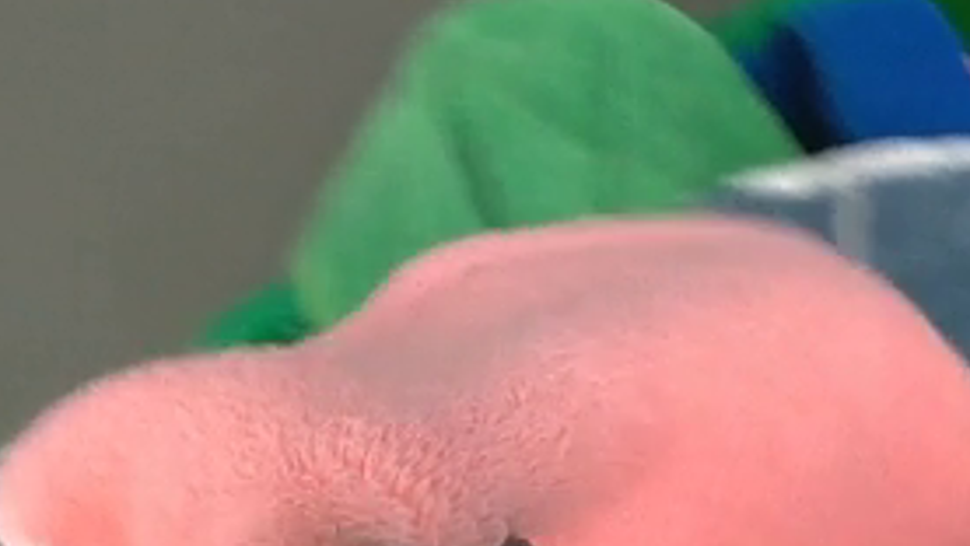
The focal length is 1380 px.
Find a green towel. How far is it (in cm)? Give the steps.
Location: (544, 103)
Endpoints: (328, 185), (726, 50)
Size in pixels = √((726 − 328)² + (185 − 50)²) = 420 px
True size ≈ 11.0 cm
Distance = focal length × true size ÷ size in pixels = 1380 × 11.0 ÷ 420 = 36.1 cm
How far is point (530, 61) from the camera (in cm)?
34.2
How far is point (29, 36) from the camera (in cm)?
46.3
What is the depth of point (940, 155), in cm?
30.0
